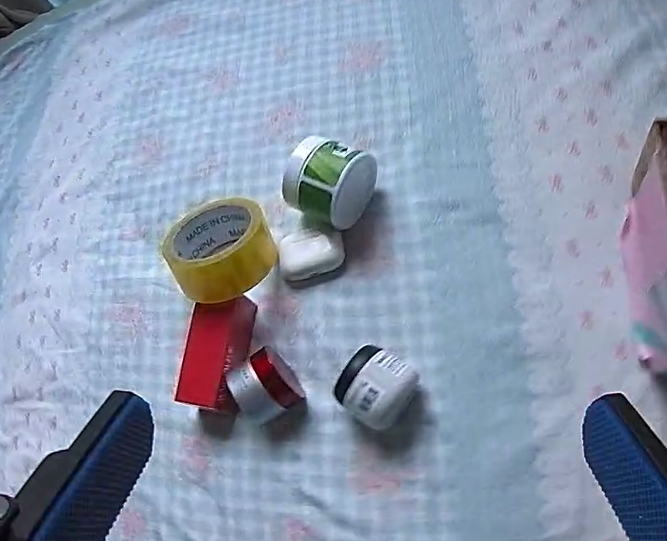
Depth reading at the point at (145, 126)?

22.5 inches.

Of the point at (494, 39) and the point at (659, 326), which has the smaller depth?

The point at (659, 326).

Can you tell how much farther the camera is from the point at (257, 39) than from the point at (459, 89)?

4.0 inches.

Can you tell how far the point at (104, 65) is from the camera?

25.2 inches.

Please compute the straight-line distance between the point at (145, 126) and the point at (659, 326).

22.5 inches.

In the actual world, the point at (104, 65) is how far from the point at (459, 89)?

19.8 inches.

